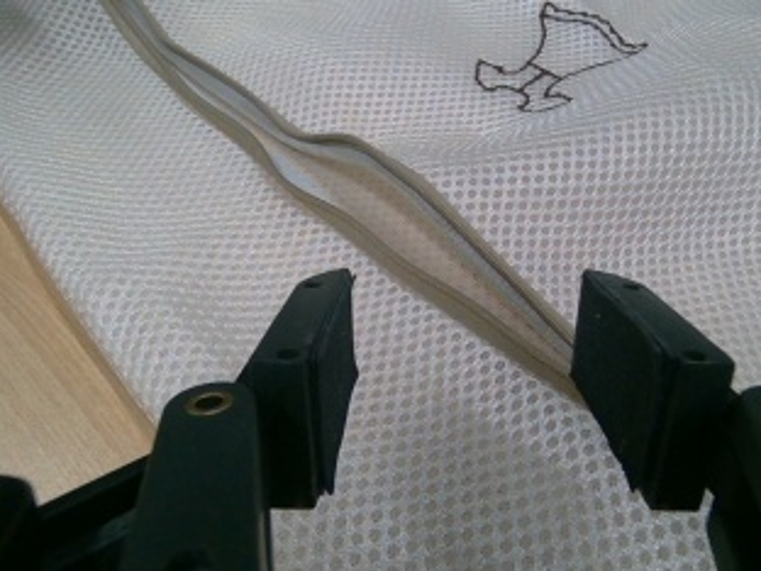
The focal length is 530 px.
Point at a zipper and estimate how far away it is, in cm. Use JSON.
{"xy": [464, 294], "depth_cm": 15.0}
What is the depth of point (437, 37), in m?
0.227
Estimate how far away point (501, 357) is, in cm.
14.2
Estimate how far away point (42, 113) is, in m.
0.193
